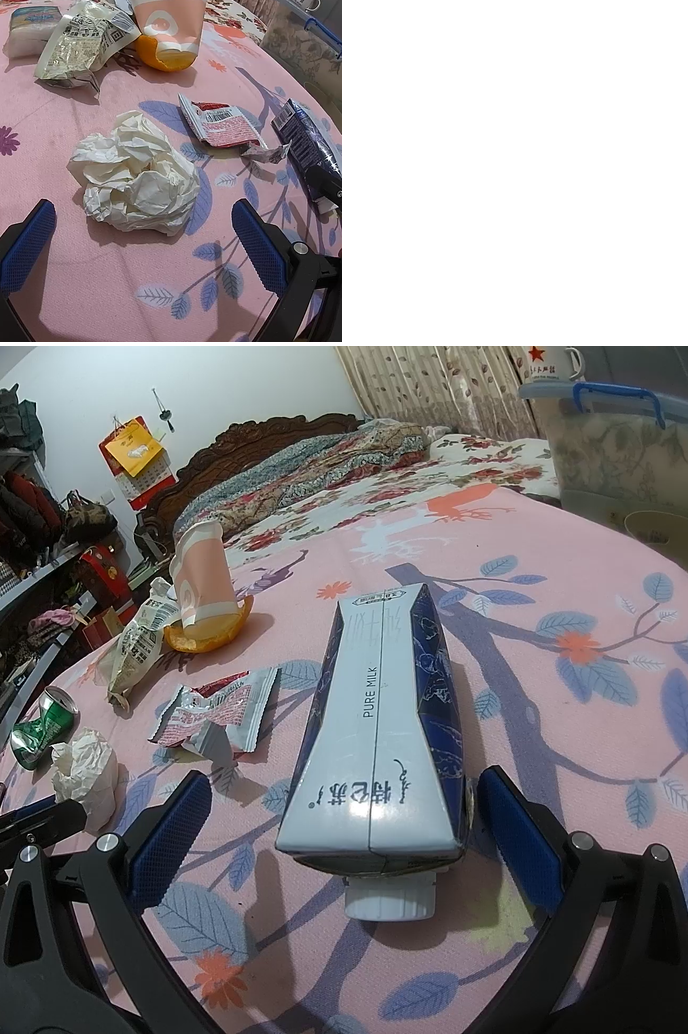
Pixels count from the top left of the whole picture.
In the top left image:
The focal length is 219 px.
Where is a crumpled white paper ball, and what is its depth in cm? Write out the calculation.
Location: (137, 175)
Opposite edges: (95, 219), (172, 146)
Apparent size = sqrt((172 - 95)^2 + (219 - 146)^2) = 106 px
Physical size: about 5.1 cm
Distance from the camera = focal length * physical size / apparent size = 219 * 5.1 / 106 = 10.5 cm
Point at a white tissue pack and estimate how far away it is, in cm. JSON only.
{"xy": [30, 29], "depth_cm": 17.3}
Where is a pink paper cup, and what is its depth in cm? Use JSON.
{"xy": [169, 18], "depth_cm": 21.1}
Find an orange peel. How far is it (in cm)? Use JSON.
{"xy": [162, 61], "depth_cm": 21.7}
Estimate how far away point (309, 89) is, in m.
0.497
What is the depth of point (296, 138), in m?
0.210
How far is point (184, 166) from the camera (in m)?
0.116
